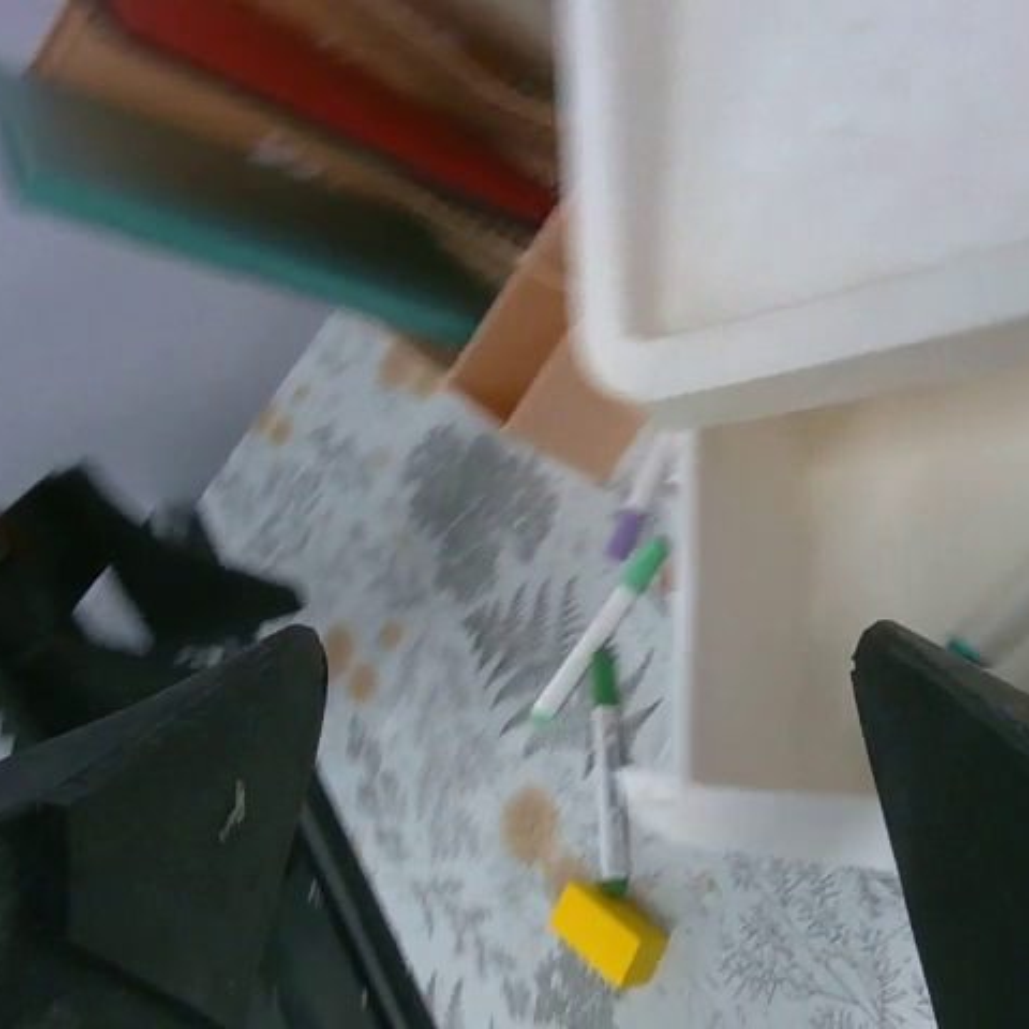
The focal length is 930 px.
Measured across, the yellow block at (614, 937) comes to 32 millimeters.
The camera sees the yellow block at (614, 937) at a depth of 430 millimeters.
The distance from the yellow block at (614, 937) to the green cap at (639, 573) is 185 millimeters.
